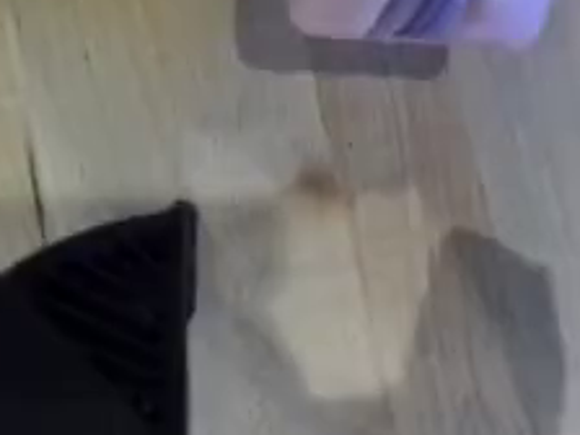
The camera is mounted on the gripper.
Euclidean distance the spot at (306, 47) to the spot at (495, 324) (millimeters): 104
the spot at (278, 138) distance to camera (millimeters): 291
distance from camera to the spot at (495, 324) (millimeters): 299
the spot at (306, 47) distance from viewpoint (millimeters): 297
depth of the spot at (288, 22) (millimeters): 297
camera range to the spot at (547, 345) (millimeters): 301
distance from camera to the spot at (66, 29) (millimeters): 281
